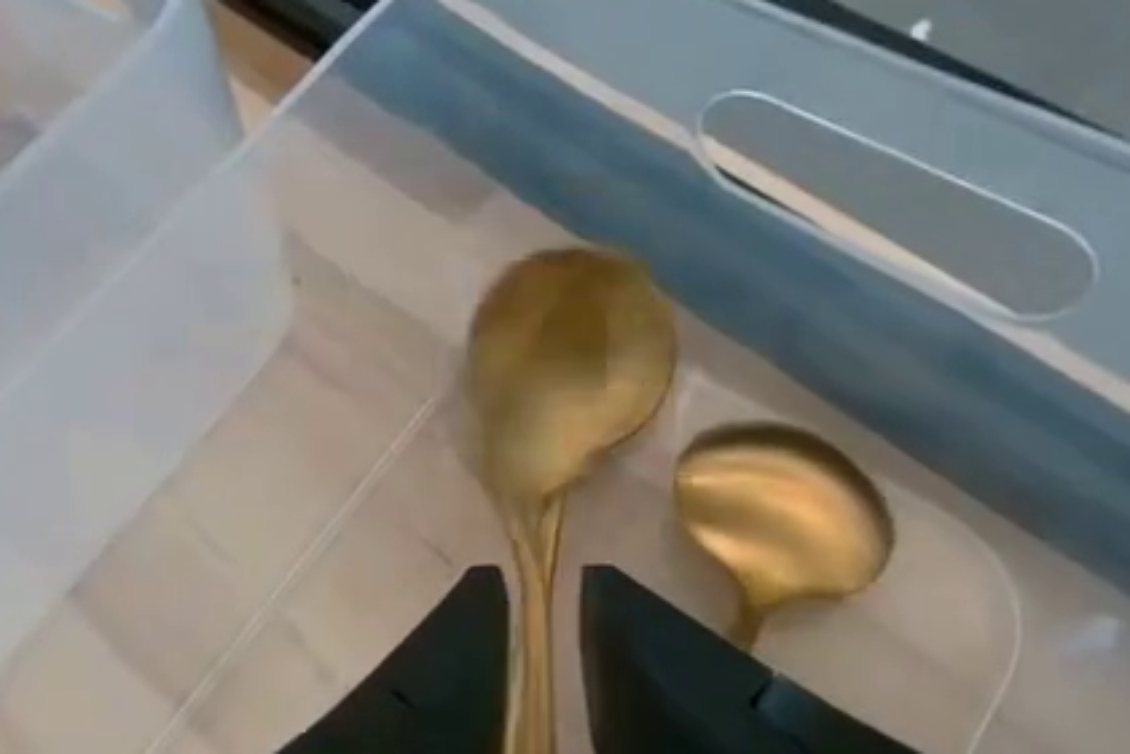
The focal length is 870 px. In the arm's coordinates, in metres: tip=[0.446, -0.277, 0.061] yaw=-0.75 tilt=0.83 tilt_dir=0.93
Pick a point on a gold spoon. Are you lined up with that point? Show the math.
Gold spoon: at (554, 419)
Spot straight below the gripper: (565, 685)
Offset right in the image ≈ -0.001 m
Offset up in the image ≈ 0.045 m
Image right, in the arm's axes = (cos(yaw), sin(yaw)) = (cos(-0.75), sin(-0.75)) = (0.732, -0.682)
Image up, in the arm's axes = (-sin(yaw), cos(yaw)) = (0.682, 0.732)
Move = offset right × image right + offset up × image up = -0.001 × (0.732, -0.682) + 0.045 × (0.682, 0.732) = (0.030, 0.034) m
New position = tip + move = (0.446, -0.277) + (0.030, 0.034) = (0.476, -0.243) m
Length of the move = √(0.030² + 0.034²) = 0.045 m
Lined up (within 0.02 m)? 0.045 ≥ 0.02, so no
